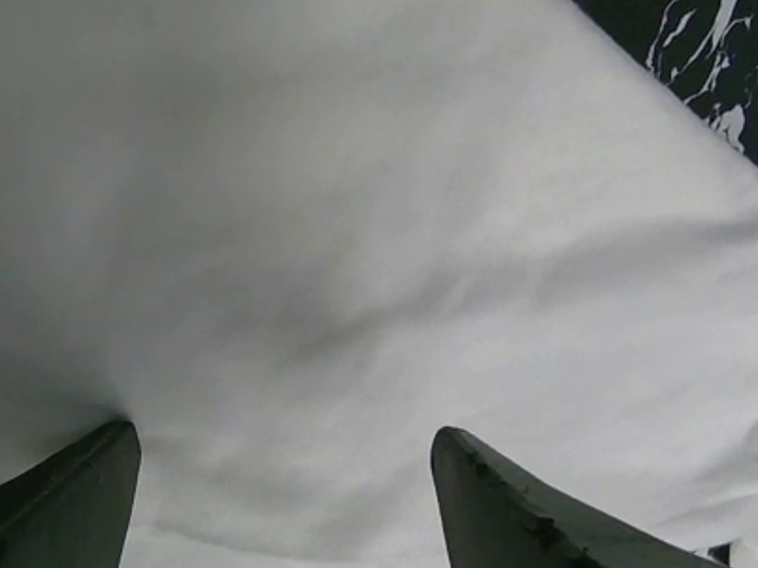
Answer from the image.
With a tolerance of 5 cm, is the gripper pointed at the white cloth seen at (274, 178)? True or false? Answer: True.
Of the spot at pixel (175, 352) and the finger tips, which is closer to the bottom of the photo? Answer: The finger tips.
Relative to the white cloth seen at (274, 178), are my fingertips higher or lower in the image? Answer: Lower.
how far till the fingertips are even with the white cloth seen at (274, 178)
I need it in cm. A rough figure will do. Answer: 4 cm.
